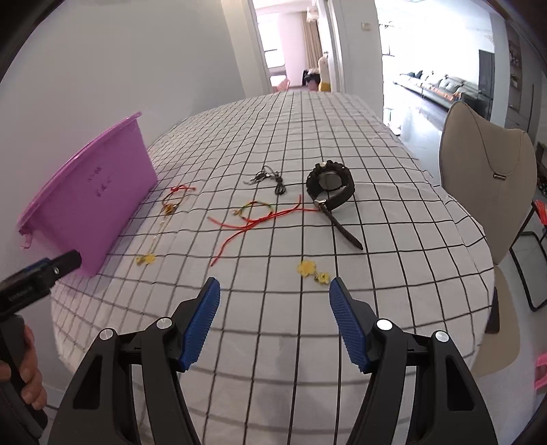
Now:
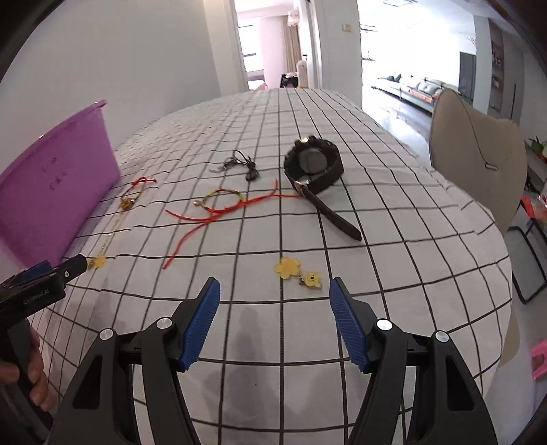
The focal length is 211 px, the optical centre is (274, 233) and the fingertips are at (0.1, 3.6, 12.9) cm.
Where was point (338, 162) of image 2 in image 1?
[351, 183]
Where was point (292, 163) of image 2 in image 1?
[312, 183]
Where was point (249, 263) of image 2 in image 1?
[278, 264]
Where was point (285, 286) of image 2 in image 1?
[304, 282]
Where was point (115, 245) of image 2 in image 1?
[163, 245]
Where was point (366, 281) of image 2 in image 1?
[366, 281]
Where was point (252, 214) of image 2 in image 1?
[280, 224]
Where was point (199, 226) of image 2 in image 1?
[238, 232]
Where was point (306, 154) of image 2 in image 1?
[325, 176]
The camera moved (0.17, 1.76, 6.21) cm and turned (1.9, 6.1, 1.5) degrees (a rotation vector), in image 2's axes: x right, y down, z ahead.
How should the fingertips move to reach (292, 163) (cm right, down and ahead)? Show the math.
Same point in image 1: (312, 183)
Lens distortion: small
Without the rotation = (312, 183) rotated by (-1.9, -6.1, -1.5) degrees = (288, 190)
Disparity in y = 190 - 163 = 27 px
Pixels from centre = 190 - 233 = -43 px
Depth = (focal length × move down - pixels from centre × move ahead) / disparity = (211 × 1.76 - (-43) × 6.21) / 27 = (371.36 - (-267.03)) / 27 = 638.39 / 27 = 23.6 cm
Right of the camera ≈ 2.1 cm
Down from the camera ≈ -8.2 cm
Offset = (right, down, depth) - fingertips = (2.1, -8.2, 23.6) - (0.1, 3.6, 12.9) = (2.0, -11.8, 10.7) cm
Between the fingers? no
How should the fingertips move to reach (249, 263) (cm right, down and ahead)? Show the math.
Same point in image 1: (278, 264)
Lens distortion: small
Without the rotation = (278, 264) rotated by (-1.9, -6.1, -1.5) degrees = (256, 271)
Disparity in y = 271 - 263 = 8 px, too small to triangulate
Estimated depth ≈ 17.5 cm
Right of the camera = (x - centre x) × depth / focal length = (249 - 274) × 17.5 / 211 = -2.1 cm
Down from the camera = (y - centre y) × depth / focal length = (263 - 233) × 17.5 / 211 = 2.5 cm
Offset = (right, down, depth) - fingertips = (-2.1, 2.5, 17.5) - (0.1, 3.6, 12.9) = (-2.2, -1.1, 4.6) cm
Between the fingers? no
